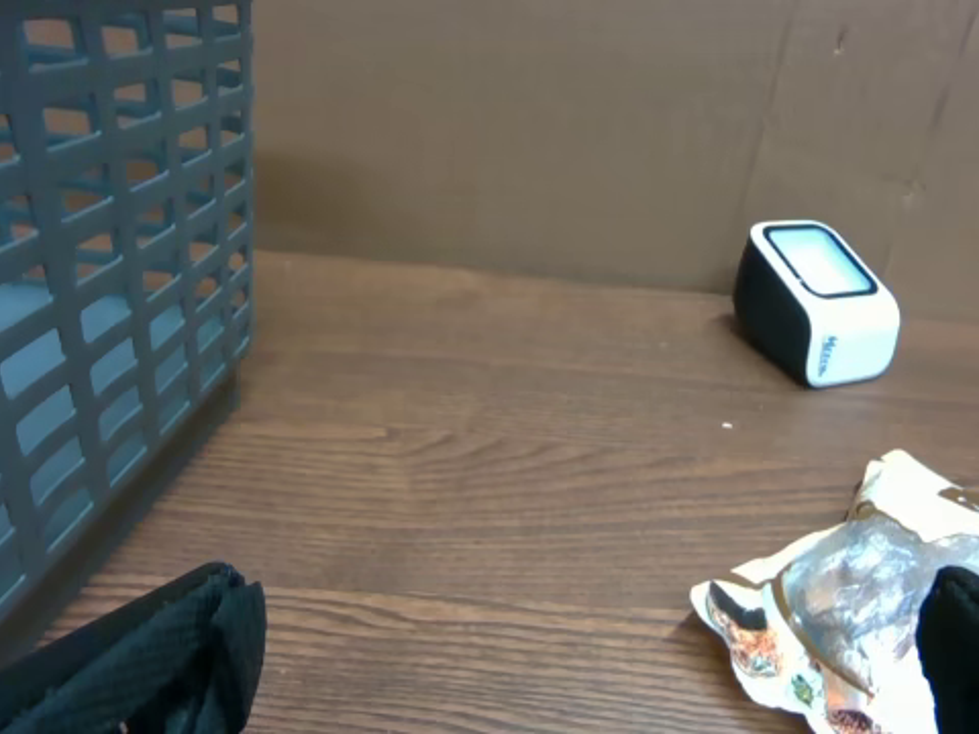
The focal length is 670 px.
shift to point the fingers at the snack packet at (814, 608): 10.6cm right; 14.5cm down
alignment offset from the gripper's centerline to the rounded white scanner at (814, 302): 17.6cm right; 9.3cm down
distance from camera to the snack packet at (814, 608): 28.4cm
